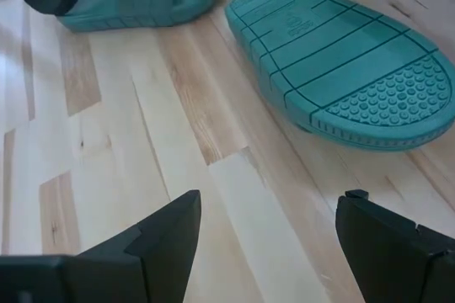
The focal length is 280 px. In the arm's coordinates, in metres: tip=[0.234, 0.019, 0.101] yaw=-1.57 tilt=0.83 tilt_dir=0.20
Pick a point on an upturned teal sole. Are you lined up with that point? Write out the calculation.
Upturned teal sole: pixel (350, 71)
Going straight down, the gripper lands at: (286, 241)
Gap right in the image ≈ 0.054 m
Gap up in the image ≈ 0.101 m
Image right, in the arm's axes = (cos(yaw), sin(yaw)) = (cos(-1.57), sin(-1.57)) = (0.001, -1.000)
Image up, in the arm's axes = (-sin(yaw), cos(yaw)) = (1.000, 0.001)
Move = gap right · image right + gap up · image up = 0.054 · (0.001, -1.000) + 0.101 · (1.000, 0.001) = (0.101, -0.054) m
Target = tip + move = (0.234, 0.019) + (0.101, -0.054) = (0.335, -0.035) m
Distance to move = √(0.101² + (-0.054)²) = 0.115 m
Lined up (within 0.02 m)? 0.115 ≥ 0.02, so no
